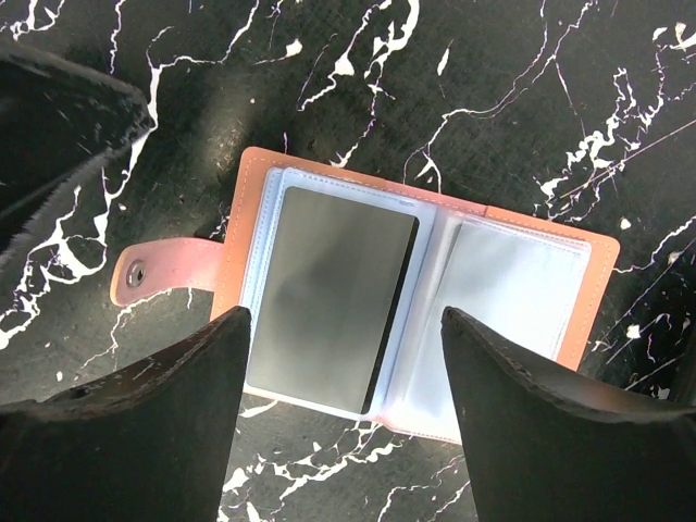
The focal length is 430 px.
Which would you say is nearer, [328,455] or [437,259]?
[437,259]

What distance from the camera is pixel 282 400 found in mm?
191

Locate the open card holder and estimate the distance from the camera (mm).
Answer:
(506, 288), 174 mm

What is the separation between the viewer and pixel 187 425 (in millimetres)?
92

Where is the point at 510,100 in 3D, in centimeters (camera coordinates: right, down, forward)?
(6.4, -6.7, 17.1)

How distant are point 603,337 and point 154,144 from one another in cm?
21.0

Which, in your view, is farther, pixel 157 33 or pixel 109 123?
pixel 157 33

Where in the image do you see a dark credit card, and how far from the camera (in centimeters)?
[326, 288], 17.1 centimeters

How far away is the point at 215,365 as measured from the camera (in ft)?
0.364

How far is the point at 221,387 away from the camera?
115 millimetres

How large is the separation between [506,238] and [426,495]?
0.127 meters

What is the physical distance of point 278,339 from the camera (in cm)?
17.7

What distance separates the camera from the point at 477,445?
11.0 centimetres

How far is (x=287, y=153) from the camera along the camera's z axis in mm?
174

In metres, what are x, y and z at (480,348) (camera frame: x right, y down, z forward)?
(0.032, 0.021, 0.107)

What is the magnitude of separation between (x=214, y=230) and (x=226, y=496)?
127mm

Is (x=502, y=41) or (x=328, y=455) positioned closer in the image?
(x=502, y=41)

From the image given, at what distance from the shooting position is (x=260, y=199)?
0.563 ft
